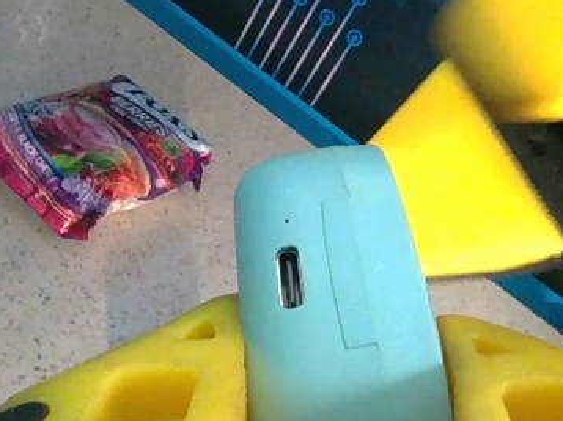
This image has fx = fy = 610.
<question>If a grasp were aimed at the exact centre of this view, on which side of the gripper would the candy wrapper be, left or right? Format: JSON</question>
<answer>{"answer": "left"}</answer>
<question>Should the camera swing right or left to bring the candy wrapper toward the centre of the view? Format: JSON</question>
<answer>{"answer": "left"}</answer>
